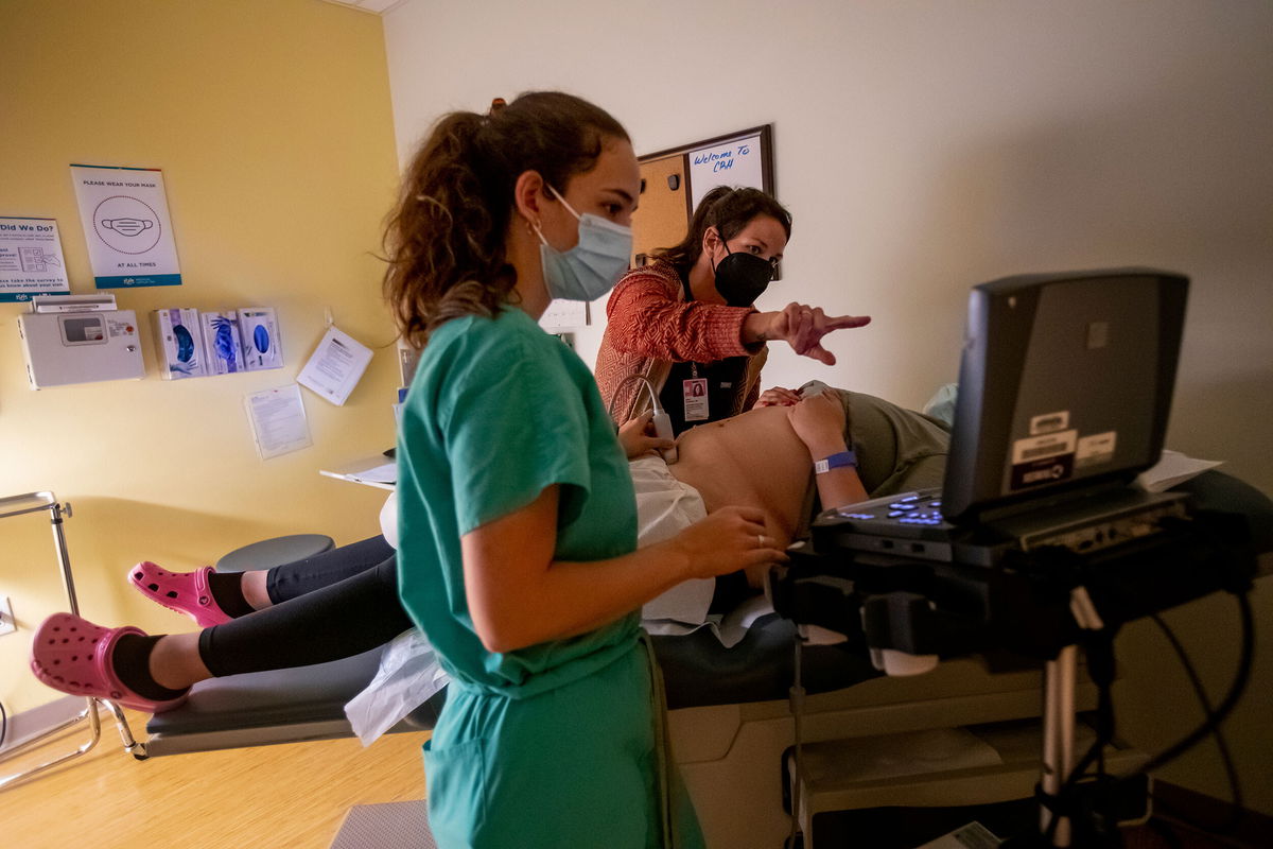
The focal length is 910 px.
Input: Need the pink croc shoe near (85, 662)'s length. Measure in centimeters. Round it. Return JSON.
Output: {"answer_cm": 24}
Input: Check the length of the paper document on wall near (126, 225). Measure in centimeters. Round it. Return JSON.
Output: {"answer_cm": 32}
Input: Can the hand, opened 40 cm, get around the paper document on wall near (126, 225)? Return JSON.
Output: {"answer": true}
